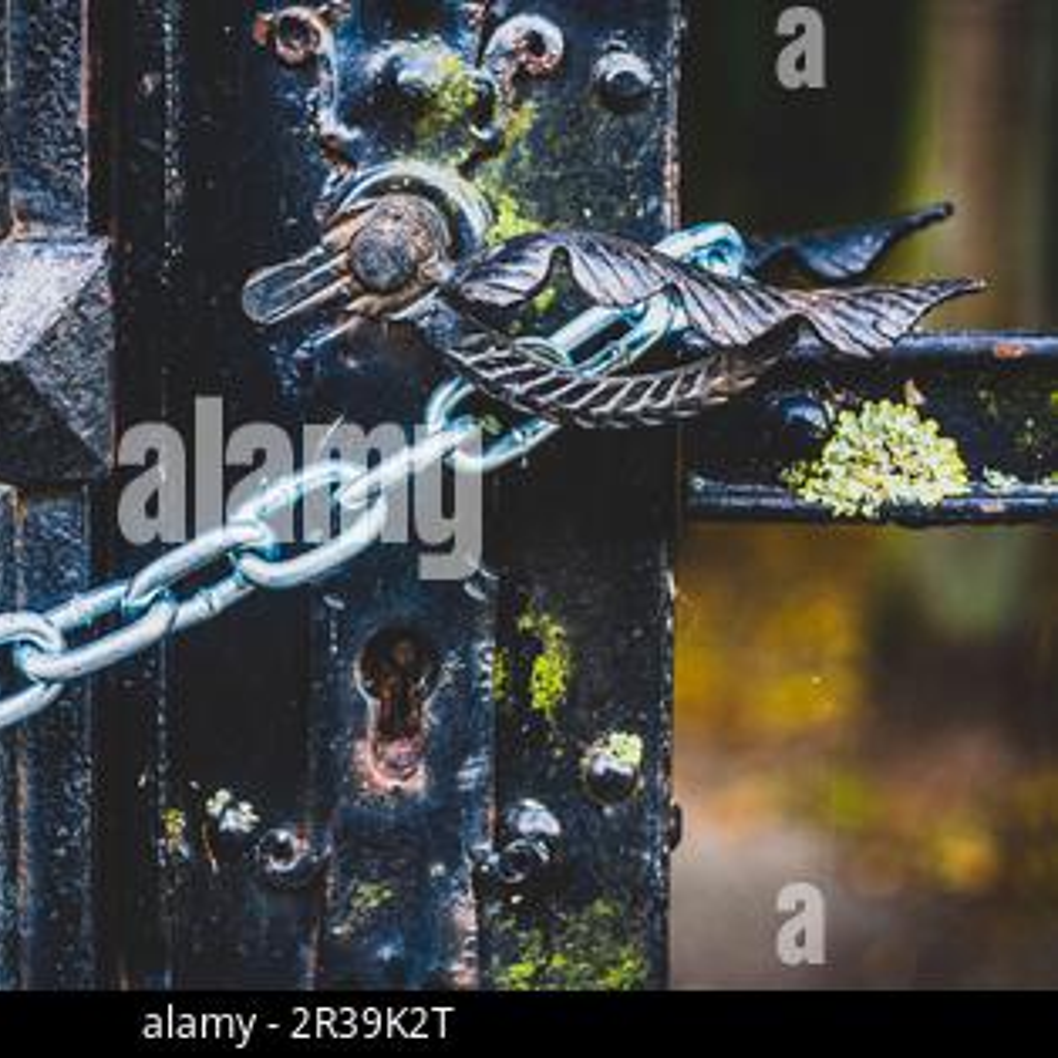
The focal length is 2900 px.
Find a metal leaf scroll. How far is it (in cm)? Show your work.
Pixel: (695, 291)
Endpoints: (459, 271), (972, 291)
Apparent span = sqrt((972 - 459)^2 + (291 - 271)^2) = 513 px
Physical span ≈ 12.2 cm
Depth = focal length * physical span / apparent span = 2900 * 12.2 / 513 = 69.0 cm
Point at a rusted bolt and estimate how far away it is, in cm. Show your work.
Pixel: (399, 247)
Endpoints: (362, 284), (432, 207)
Apparent span = sqrt((432 - 362)^2 + (284 - 207)^2) = 104 px
Physical span ≈ 2.6 cm
Depth = focal length * physical span / apparent span = 2900 * 2.6 / 104 = 72.5 cm
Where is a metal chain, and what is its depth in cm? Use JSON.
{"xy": [139, 608], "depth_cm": 70.7}
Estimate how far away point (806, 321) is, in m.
0.69
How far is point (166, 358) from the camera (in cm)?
74.6
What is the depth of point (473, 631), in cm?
74.5
